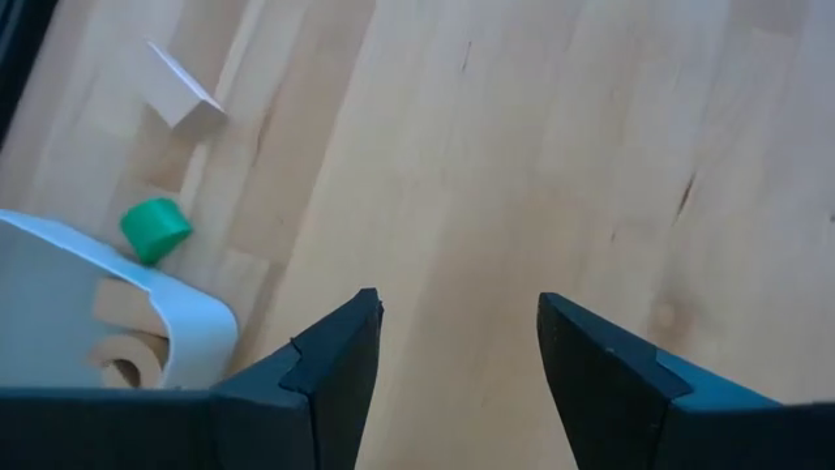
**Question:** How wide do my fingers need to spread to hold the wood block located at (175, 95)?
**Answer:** approximately 33 millimetres

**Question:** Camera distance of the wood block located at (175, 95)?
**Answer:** approximately 277 millimetres

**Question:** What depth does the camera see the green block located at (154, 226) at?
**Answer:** approximately 280 millimetres

